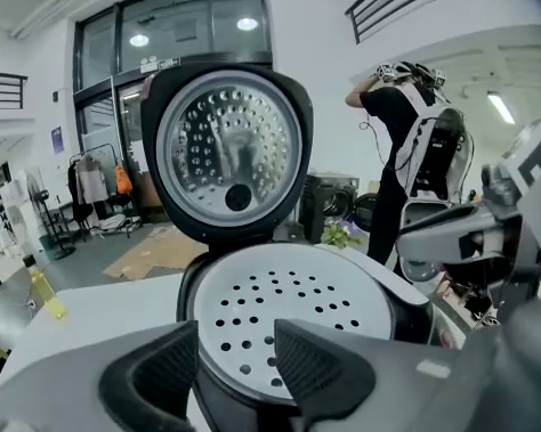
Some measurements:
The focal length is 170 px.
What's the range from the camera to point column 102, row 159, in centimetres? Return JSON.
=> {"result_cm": 199.3}
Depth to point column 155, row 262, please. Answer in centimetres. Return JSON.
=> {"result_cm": 162.4}
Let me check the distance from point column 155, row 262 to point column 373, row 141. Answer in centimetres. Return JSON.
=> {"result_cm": 370.8}
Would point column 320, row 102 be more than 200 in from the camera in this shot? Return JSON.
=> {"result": false}
